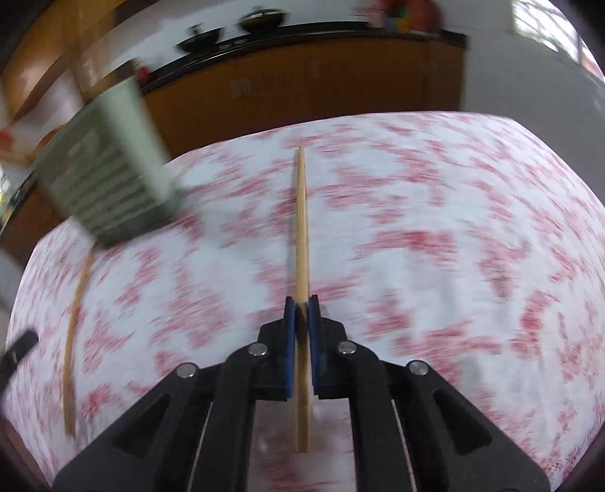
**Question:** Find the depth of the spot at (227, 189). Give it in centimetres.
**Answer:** Estimated at 22.3 cm.

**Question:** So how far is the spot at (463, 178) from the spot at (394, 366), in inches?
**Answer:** That's roughly 8.2 in.

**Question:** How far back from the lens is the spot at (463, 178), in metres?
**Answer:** Estimated at 0.187 m.

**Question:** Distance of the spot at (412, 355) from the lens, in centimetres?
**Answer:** Close to 10.5 cm.

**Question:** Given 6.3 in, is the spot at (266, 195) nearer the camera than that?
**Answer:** no

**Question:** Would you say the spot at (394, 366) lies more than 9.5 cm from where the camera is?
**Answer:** no

